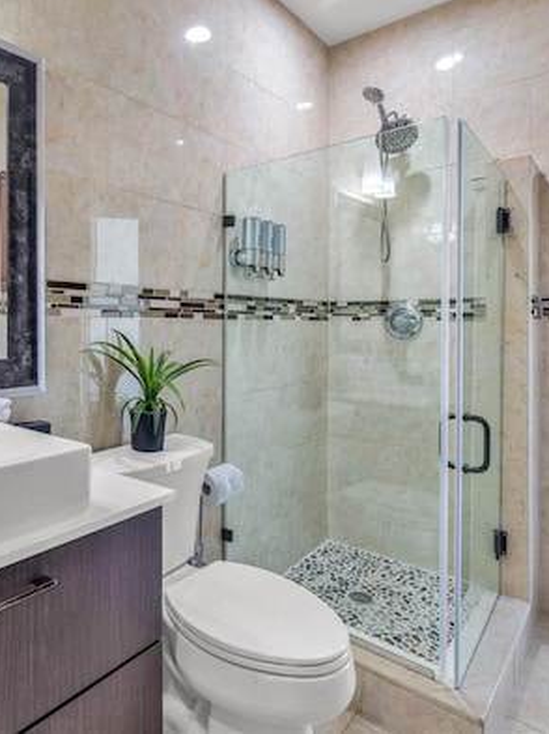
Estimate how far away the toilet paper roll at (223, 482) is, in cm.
182.9
